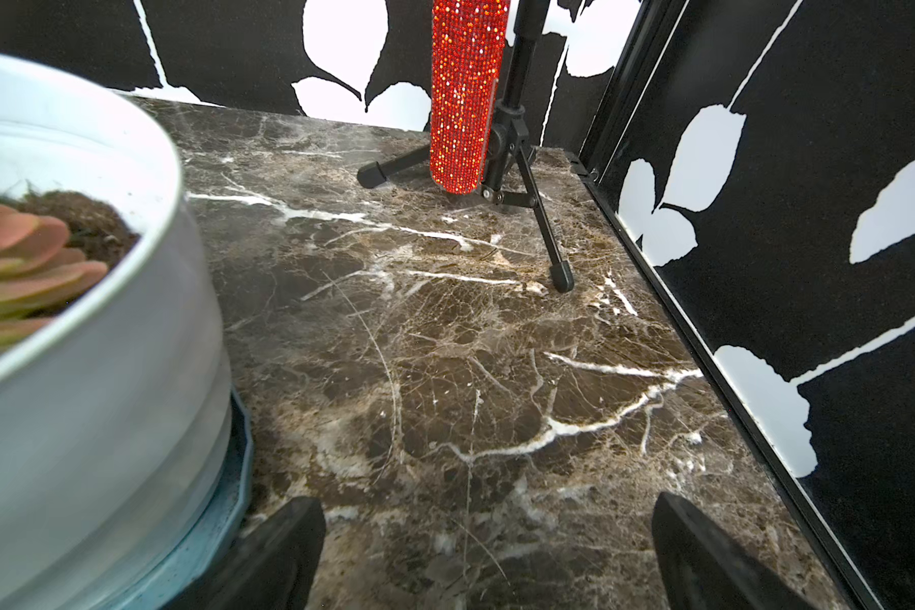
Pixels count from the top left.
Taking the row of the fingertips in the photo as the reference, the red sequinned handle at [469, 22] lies above it.
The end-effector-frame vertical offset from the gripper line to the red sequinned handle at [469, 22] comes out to 5.2 inches up.
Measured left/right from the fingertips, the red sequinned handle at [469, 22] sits 0.3 inches to the left.
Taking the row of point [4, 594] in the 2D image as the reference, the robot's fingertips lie above it.
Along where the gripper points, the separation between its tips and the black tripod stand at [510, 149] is 8.7 inches.
